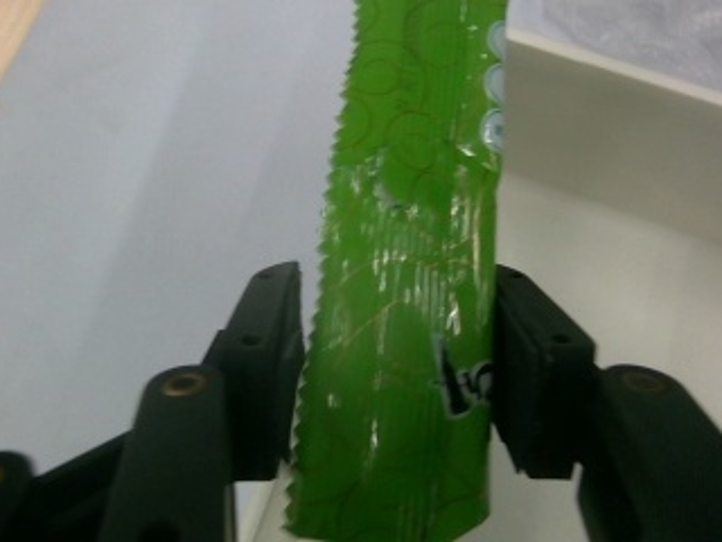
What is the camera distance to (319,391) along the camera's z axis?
0.264 ft

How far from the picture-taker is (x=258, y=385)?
73mm

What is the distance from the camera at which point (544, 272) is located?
22.1 centimetres

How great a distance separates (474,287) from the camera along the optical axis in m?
0.085

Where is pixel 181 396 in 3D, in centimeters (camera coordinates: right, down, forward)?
(-2.5, 1.7, 6.7)

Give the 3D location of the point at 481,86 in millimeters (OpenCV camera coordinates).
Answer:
(22, -34, 92)

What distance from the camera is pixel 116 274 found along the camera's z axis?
0.214m

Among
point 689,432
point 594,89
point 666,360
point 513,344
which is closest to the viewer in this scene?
point 689,432

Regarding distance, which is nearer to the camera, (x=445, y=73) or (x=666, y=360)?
(x=445, y=73)

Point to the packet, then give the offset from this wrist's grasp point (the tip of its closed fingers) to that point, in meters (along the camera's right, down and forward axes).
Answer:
(402,339), offset (0.002, 0.004, -0.033)

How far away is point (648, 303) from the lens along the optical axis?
0.723ft

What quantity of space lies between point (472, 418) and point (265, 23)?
0.223m

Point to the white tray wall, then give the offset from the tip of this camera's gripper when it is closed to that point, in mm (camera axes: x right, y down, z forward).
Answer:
(650,159), offset (102, -48, 69)

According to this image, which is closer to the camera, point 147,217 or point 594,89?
point 594,89

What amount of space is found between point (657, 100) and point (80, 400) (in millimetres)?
245

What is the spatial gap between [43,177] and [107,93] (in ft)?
0.162

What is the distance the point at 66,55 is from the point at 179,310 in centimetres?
13.9

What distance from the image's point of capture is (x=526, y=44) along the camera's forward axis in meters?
0.153

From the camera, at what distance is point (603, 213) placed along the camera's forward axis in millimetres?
224
